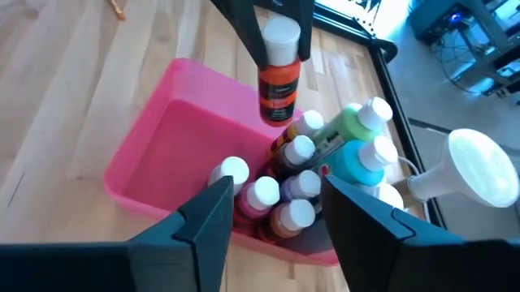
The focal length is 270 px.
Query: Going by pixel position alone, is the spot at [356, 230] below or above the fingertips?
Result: Below.
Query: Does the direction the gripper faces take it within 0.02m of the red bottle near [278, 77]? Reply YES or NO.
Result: NO.
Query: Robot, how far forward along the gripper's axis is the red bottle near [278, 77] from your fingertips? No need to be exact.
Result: 9cm.
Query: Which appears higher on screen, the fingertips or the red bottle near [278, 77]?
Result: The red bottle near [278, 77].
